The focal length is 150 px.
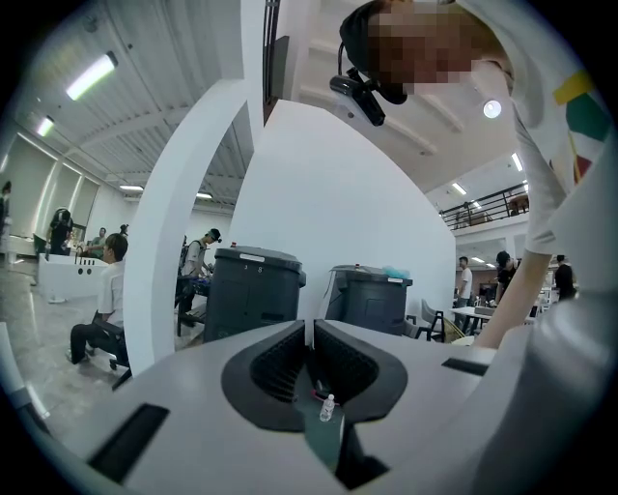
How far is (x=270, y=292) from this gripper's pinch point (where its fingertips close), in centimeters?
71.9

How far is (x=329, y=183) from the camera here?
1.771m

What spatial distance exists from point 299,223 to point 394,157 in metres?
6.383

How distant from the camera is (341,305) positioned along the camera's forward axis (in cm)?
100.9

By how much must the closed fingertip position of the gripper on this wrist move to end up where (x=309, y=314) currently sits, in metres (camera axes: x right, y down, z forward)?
(0.009, 0.645, 1.391)

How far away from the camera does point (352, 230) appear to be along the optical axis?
174.7cm

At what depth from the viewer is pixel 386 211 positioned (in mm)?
1921

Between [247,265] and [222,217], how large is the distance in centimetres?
374.8

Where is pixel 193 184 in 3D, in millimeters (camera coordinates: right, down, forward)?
(-697, -402, 715)

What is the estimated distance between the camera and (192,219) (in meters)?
3.515

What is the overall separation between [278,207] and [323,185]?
2.084 feet

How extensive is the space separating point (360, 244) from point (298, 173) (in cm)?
117.1

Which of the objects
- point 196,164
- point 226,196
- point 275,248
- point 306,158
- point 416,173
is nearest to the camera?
point 196,164

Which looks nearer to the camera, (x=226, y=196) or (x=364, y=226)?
(x=364, y=226)

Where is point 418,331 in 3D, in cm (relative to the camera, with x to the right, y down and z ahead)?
(94.4, 69.3, 97.8)

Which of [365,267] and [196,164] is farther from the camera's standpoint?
[365,267]

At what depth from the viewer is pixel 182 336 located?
1616 mm

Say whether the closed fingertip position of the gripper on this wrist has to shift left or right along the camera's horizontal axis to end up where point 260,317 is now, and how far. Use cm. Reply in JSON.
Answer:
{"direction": "left", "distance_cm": 26.9}

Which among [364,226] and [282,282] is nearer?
[282,282]

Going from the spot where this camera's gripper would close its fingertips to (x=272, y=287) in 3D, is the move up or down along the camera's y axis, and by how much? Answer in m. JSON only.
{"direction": "down", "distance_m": 0.154}

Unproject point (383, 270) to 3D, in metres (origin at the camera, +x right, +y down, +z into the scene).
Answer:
(0.561, 0.150, 1.005)

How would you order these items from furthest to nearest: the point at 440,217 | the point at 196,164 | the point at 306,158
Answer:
the point at 440,217 > the point at 306,158 > the point at 196,164

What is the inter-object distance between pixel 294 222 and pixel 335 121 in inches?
80.16

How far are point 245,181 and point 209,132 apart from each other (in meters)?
0.915

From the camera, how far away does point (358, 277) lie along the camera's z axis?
0.966 m

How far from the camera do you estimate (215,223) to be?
3.659 metres

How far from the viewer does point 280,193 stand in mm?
1631
